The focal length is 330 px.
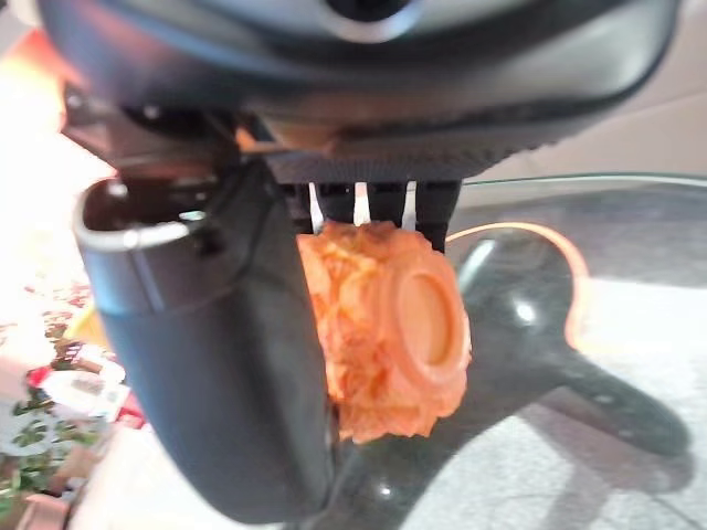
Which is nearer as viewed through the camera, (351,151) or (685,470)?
(351,151)

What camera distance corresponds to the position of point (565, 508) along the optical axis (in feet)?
0.491

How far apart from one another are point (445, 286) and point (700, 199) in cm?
17.0

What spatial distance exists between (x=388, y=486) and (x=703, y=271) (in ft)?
0.729

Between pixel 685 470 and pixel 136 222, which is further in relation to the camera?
pixel 685 470

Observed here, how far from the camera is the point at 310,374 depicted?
2.94 inches

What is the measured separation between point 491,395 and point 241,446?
185 mm

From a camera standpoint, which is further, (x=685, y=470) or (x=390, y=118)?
(x=685, y=470)

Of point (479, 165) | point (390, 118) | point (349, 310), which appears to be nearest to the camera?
point (390, 118)

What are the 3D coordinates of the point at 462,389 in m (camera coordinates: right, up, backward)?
(0.039, -0.040, -0.116)

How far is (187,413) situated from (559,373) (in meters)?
0.192

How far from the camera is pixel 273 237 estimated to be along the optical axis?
60mm

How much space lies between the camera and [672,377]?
0.146 meters

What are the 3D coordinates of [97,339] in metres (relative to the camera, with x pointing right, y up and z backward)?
(-0.289, -0.075, -0.383)

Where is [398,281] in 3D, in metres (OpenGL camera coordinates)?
(0.015, -0.002, -0.108)

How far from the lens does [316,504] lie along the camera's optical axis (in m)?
0.085

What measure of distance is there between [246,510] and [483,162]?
9.6 centimetres

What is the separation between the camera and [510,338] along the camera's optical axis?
220 millimetres

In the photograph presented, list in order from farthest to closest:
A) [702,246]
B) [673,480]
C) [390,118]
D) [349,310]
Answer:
[702,246] → [673,480] → [349,310] → [390,118]

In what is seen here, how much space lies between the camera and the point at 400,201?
127 millimetres

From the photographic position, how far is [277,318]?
0.062 metres

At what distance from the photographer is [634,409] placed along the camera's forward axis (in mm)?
150

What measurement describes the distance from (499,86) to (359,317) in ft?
0.242
